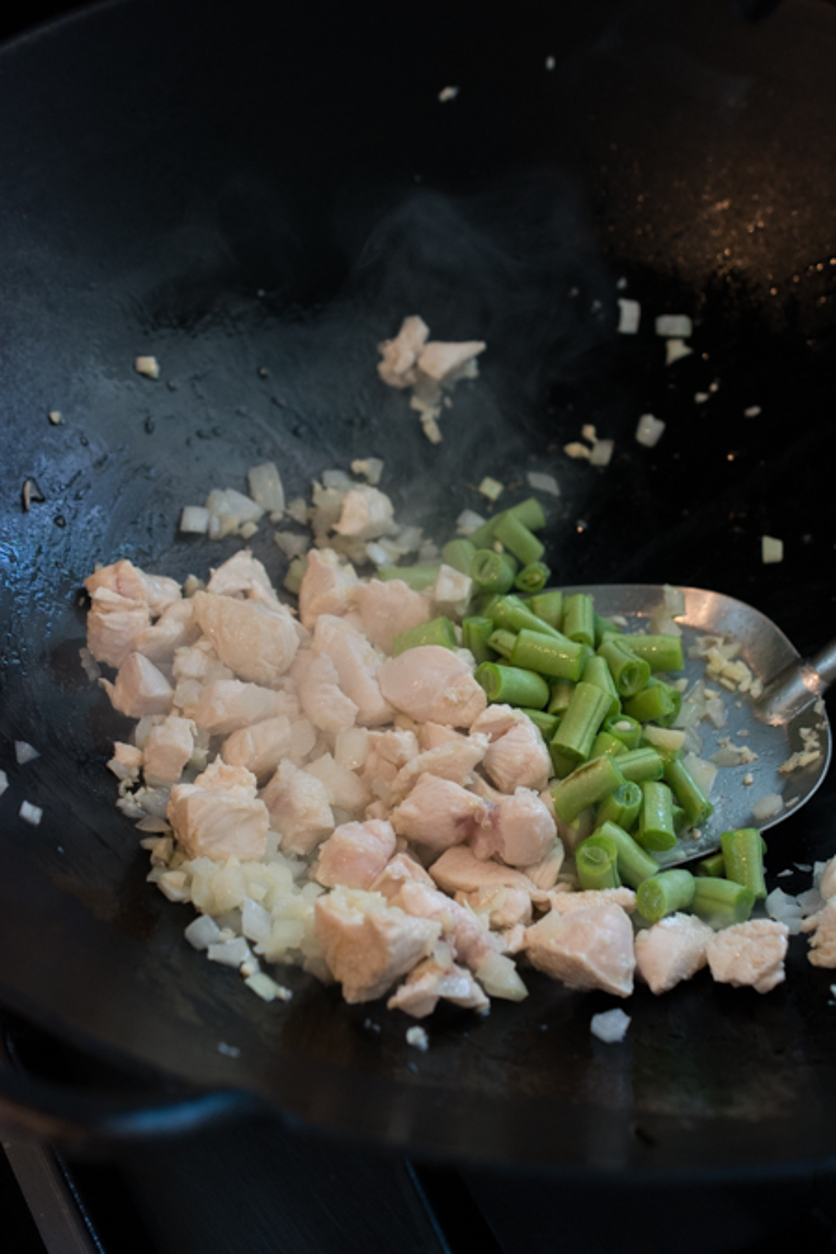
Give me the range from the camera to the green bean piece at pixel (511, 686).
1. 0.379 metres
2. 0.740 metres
1
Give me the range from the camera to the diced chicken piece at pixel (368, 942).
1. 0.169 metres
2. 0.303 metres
2
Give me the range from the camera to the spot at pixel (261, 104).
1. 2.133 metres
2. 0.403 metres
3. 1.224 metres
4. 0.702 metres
2
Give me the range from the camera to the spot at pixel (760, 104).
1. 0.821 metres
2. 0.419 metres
2
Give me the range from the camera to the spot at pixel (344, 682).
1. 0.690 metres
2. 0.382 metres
2
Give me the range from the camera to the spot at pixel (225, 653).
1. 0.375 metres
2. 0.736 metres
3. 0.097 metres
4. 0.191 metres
1
